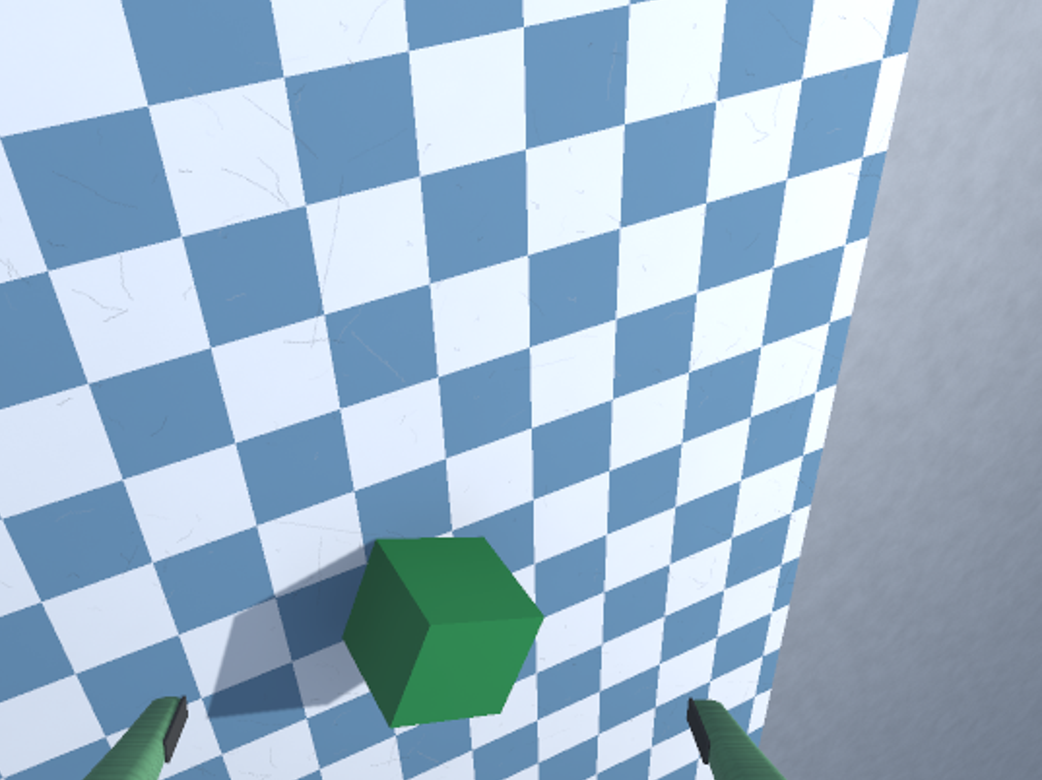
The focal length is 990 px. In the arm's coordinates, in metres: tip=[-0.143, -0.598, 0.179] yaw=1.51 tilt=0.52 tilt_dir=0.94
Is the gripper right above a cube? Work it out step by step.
Cube: at (439, 629)
Spot straight below the gripper: (245, 378)
Gap right in the picture: about 0.042 m
Gap up in the picture: about -0.081 m
Picture right, in the arm's axes = (cos(yaw), sin(yaw)) = (cos(1.51), sin(1.51)) = (0.061, 0.998)
Picture up, in the arm's axes = (-sin(yaw), cos(yaw)) = (-0.998, 0.061)
Move = gap right * picture right + gap up * picture up = 0.042 * (0.061, 0.998) + (-0.081) * (-0.998, 0.061) = (0.083, 0.037) m
New position = tip + move = (-0.143, -0.598) + (0.083, 0.037) = (-0.060, -0.561) m
Length of the move = sqrt(0.083^2 + 0.037^2) = 0.091 m
Lined up (within 0.02 m)? 0.091 >= 0.02, so no
